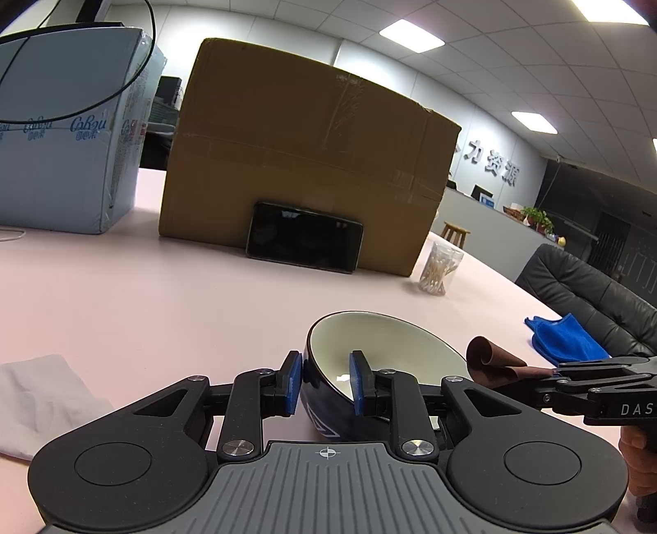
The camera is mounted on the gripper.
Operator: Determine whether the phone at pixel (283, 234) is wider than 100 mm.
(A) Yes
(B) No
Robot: B
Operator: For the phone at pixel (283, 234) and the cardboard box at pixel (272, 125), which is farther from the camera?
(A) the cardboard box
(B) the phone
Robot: B
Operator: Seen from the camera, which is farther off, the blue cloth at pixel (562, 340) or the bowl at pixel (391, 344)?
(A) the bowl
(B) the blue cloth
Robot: B
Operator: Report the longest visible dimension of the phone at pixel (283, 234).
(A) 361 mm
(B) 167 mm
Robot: B
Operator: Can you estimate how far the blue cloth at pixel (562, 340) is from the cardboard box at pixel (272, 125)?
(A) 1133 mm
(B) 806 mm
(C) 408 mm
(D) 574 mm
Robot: D
